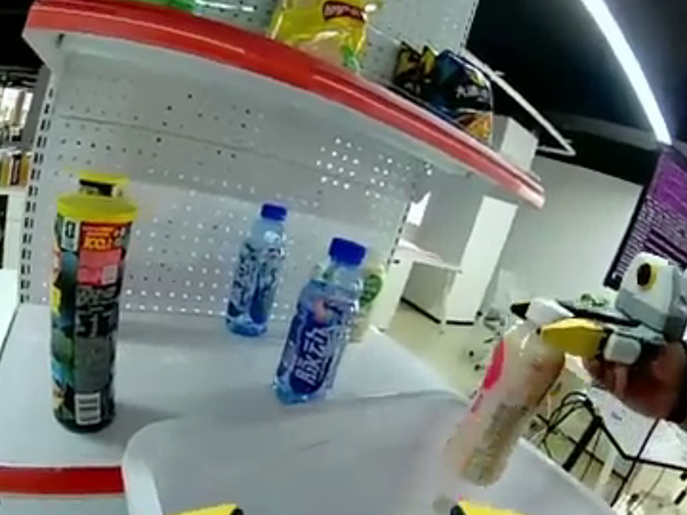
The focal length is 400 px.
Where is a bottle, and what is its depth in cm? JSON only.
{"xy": [325, 311], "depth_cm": 43.5}
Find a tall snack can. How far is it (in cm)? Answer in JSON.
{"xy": [92, 224], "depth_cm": 24.4}
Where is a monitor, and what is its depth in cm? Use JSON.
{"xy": [682, 224], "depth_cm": 64.9}
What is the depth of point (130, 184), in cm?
51.7
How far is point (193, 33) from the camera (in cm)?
24.2
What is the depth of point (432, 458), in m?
0.503
